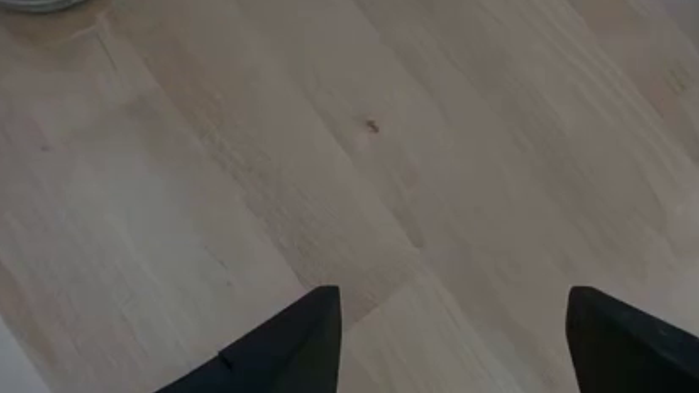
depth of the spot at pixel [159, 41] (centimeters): 22.7
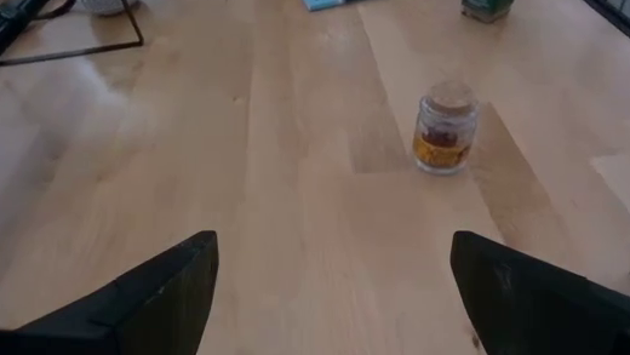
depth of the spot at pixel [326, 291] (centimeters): 23.5
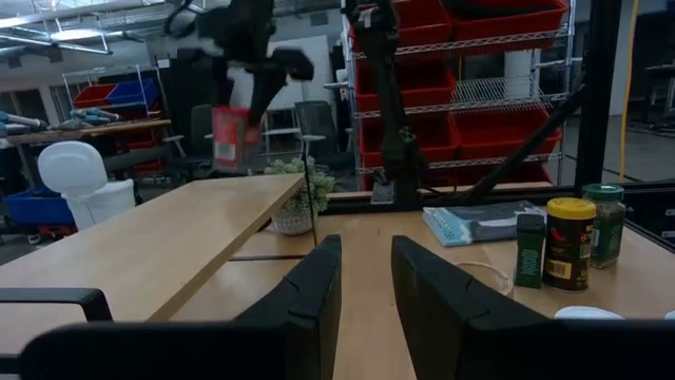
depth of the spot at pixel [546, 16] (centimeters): 186.6
